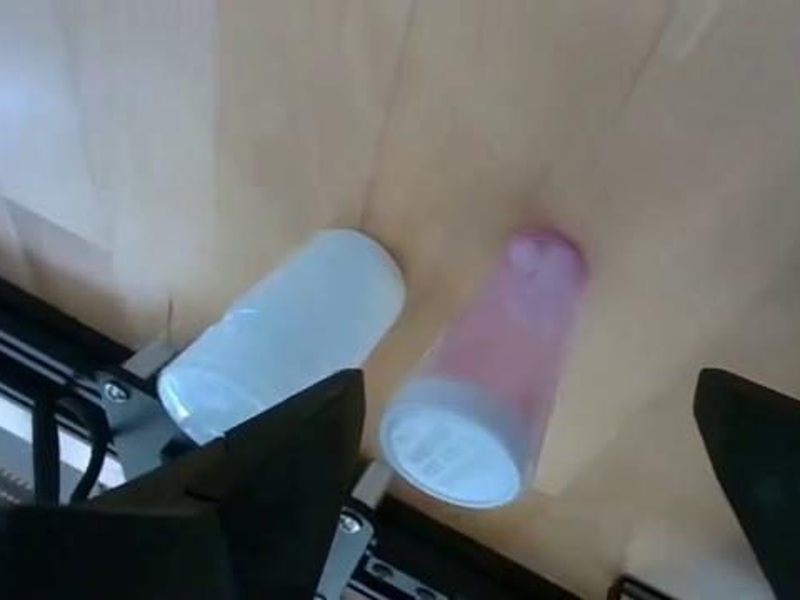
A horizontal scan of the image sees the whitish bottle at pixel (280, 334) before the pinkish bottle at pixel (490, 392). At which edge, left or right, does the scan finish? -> right
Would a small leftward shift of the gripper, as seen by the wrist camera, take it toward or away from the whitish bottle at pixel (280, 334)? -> toward
